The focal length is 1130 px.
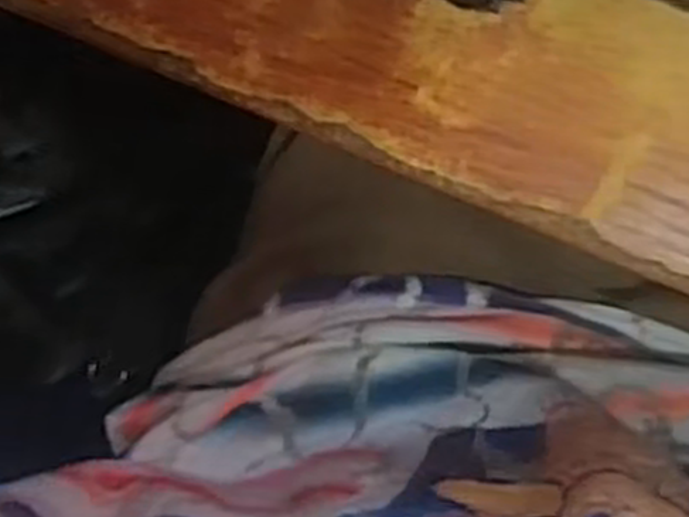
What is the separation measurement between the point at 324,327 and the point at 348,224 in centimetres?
4.2

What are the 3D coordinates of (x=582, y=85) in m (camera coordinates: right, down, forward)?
(0.059, -0.043, 0.278)

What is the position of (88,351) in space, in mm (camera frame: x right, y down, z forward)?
(-140, 52, 685)

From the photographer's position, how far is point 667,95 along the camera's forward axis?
27.5 cm

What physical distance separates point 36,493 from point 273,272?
0.138 m

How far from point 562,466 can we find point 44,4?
181 millimetres

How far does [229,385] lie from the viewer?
1.419 feet

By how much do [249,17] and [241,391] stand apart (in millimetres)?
173

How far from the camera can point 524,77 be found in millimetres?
279

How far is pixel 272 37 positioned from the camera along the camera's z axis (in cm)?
28.6

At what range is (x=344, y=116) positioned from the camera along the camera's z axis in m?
0.285

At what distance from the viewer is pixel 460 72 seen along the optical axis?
0.281 m

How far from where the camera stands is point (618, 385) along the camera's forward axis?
15.63 inches

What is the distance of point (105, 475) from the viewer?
1.176ft

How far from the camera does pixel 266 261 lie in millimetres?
451

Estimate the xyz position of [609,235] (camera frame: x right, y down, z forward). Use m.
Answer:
(0.067, -0.006, 0.280)
